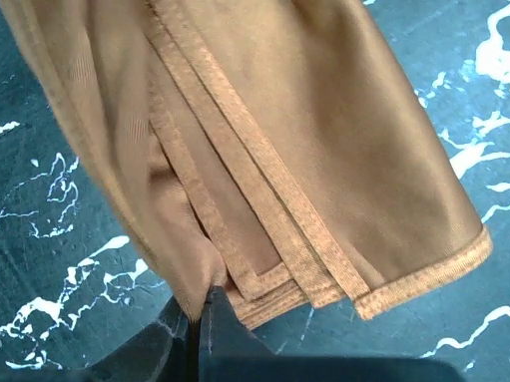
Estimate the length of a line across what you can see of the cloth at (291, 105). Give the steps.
Real size ≈ 10.6 cm
Edge pixels: (108, 201), (391, 54)
Size in the image = sqrt((391 - 108)^2 + (201 - 54)^2) = 319 px
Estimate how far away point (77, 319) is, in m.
0.199
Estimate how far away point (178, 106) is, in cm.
16.7
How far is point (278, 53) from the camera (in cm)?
15.7
